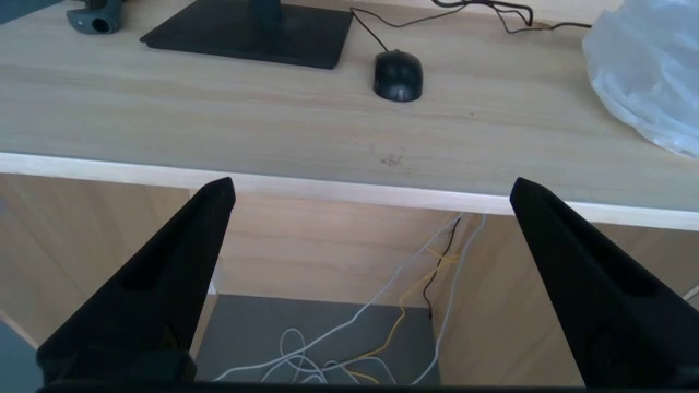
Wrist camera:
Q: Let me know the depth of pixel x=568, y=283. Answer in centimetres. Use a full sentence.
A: The distance from the camera to pixel x=568, y=283 is 9.7 centimetres.
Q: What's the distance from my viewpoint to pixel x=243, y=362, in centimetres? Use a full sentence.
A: Looking through the camera, pixel x=243, y=362 is about 107.8 centimetres away.
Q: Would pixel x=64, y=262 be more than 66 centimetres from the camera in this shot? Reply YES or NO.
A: NO
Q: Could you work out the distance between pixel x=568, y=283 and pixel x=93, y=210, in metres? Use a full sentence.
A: Between pixel x=568, y=283 and pixel x=93, y=210, the distance is 0.623 metres.
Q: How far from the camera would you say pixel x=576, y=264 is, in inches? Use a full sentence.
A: From the viewpoint of this photo, pixel x=576, y=264 is 3.7 inches away.
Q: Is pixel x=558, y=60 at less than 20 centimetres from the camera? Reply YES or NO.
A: NO
